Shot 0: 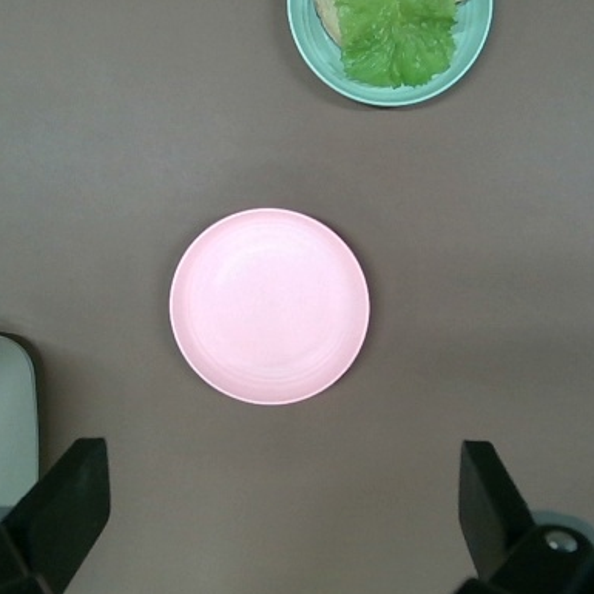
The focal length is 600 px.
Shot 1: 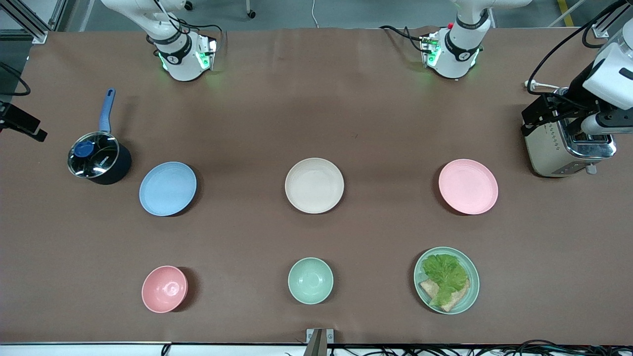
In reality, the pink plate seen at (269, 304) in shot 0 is 0.20 m wide.
